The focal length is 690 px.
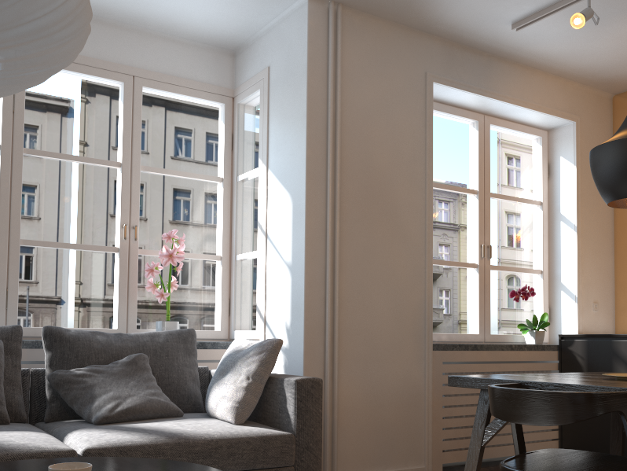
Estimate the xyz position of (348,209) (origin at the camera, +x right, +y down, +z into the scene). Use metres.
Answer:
(0.20, -0.15, 4.10)

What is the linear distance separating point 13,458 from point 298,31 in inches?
111

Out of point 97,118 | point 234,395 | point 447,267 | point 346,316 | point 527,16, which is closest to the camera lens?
point 234,395

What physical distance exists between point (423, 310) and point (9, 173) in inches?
101

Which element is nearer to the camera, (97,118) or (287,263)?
(287,263)

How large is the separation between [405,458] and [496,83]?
2620 mm

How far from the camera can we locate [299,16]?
4.19 m

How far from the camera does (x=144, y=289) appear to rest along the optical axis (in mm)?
52780

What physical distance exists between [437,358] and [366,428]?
0.68m

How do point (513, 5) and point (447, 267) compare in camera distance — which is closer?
point (513, 5)

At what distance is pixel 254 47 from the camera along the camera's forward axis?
15.3 ft

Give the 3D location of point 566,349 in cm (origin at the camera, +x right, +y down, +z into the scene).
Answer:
(180, 81, 488)

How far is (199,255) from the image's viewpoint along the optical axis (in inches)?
181

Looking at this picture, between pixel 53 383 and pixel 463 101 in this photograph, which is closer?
pixel 53 383

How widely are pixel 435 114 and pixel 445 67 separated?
25.7 m

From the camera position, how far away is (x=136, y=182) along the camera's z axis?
4.42m

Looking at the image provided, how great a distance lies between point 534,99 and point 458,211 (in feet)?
184

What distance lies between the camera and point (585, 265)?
5231 mm

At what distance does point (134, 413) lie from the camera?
123 inches

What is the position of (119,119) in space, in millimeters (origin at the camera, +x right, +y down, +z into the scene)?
(-9423, -5570, 34623)

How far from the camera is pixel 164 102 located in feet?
180

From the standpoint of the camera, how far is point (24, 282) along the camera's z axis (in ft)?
175

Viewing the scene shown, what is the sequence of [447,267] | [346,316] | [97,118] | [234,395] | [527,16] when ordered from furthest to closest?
[447,267] > [97,118] > [527,16] > [346,316] > [234,395]
